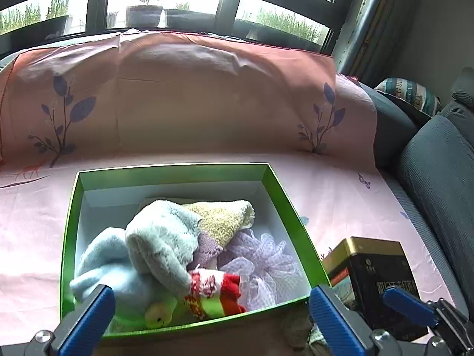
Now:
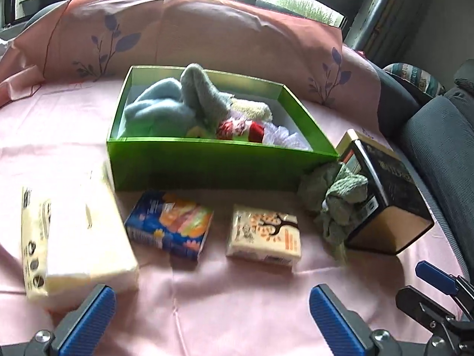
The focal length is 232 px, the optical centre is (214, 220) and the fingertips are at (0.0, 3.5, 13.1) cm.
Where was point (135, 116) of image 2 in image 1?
[83, 298]
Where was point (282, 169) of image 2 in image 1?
[261, 315]
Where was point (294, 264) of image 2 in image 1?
out of view
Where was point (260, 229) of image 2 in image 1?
out of view
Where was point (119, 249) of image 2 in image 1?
out of view
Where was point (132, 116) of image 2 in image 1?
[80, 296]
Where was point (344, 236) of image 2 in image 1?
out of view
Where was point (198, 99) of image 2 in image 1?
[151, 272]
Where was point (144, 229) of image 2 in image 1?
out of view
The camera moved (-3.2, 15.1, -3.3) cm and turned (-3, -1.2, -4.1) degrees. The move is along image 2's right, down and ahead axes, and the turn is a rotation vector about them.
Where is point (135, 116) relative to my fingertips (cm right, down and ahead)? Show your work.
Match in image 1: (83, 298)
Lens distortion: too large to triangulate
Estimated depth ≈ 20.4 cm
Right of the camera ≈ -7.8 cm
Down from the camera ≈ -10.3 cm
Offset = (right, down, depth) - fingertips = (-7.8, -10.3, 20.4) - (0.0, 3.5, 13.1) = (-7.8, -13.8, 7.3) cm
Would closing now pinch that exact spot? no
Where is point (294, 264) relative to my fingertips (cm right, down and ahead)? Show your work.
Match in image 1: out of view, so can't triangulate
Estimated depth ≈ 22.4 cm
Right of the camera ≈ 8.1 cm
Down from the camera ≈ 4.5 cm
Offset = (right, down, depth) - fingertips = (8.1, 4.5, 22.4) - (0.0, 3.5, 13.1) = (8.1, 1.0, 9.3) cm
Would closing now pinch that exact spot? no
